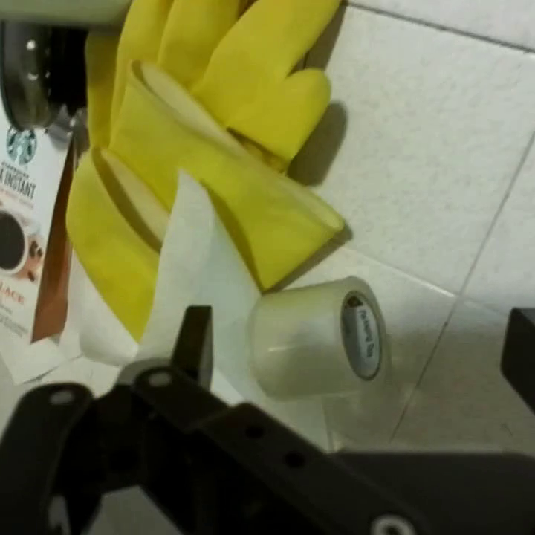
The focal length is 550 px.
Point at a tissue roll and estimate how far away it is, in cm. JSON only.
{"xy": [297, 345], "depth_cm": 24.7}
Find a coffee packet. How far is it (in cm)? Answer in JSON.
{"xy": [4, 253], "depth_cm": 39.1}
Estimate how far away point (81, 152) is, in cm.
35.2
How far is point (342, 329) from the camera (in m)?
0.24
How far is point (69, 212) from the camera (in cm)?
33.2
